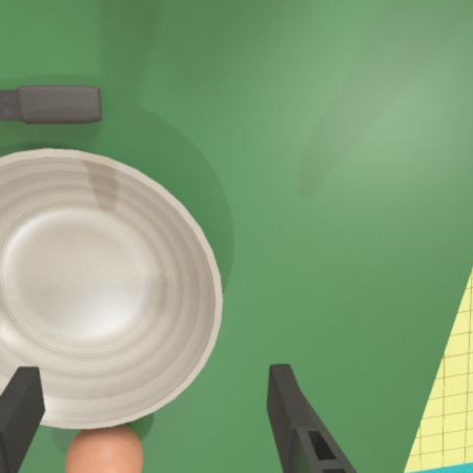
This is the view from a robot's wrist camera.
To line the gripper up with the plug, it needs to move 0.046 m left.
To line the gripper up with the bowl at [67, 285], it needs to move 0.048 m left.
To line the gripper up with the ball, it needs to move 0.030 m left.
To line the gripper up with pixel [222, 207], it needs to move 0.027 m right.
